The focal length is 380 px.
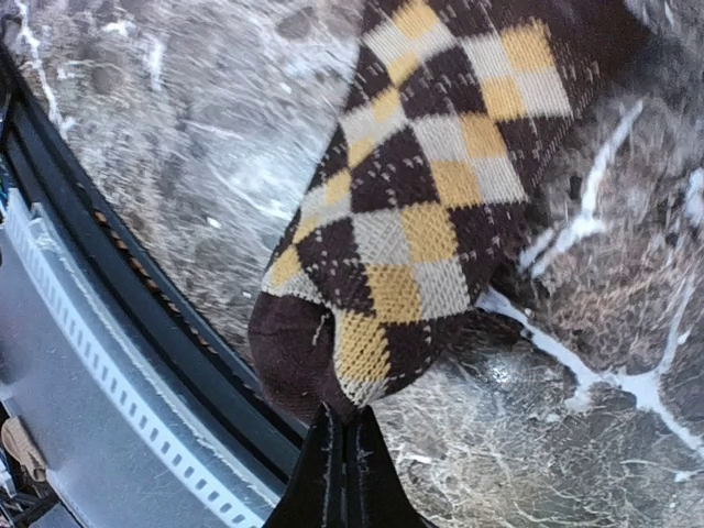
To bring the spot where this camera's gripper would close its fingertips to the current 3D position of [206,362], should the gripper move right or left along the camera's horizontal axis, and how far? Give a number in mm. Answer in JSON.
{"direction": "left", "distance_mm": 68}

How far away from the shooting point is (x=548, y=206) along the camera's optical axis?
106mm

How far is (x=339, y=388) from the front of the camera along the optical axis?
7.8 centimetres

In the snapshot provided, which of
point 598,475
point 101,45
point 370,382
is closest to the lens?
point 370,382

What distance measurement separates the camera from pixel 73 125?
187 millimetres

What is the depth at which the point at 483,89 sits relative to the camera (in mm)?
88

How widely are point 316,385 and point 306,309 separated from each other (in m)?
0.02

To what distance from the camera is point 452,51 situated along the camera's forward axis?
0.295ft

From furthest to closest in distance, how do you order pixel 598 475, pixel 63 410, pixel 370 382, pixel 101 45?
pixel 63 410
pixel 101 45
pixel 598 475
pixel 370 382

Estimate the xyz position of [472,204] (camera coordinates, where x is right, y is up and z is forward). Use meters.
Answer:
(0.031, 0.014, 0.086)

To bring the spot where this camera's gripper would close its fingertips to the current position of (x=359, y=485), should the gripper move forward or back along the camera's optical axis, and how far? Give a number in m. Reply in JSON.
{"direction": "back", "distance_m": 0.024}

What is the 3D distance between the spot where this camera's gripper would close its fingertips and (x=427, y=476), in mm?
73

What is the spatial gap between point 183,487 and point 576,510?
23.3cm

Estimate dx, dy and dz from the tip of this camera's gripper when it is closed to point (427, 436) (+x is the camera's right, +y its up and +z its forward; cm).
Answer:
(3.4, -1.8, 4.4)

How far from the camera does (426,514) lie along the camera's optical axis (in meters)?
0.15

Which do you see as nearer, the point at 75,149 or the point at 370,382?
the point at 370,382

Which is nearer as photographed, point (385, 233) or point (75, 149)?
point (385, 233)

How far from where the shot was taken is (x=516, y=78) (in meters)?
0.08

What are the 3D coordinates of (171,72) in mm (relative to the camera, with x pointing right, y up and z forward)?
(-80, 89, 149)

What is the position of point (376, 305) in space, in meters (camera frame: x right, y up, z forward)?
(0.007, -0.009, 0.080)

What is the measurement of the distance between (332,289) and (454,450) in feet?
0.32

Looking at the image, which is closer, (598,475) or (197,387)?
(598,475)

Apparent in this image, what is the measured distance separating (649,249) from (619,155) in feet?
0.10

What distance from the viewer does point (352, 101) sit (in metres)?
0.11

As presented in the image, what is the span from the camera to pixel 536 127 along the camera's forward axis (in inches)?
3.36

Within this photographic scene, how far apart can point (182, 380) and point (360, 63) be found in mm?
175

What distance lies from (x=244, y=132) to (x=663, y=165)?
15.3 cm
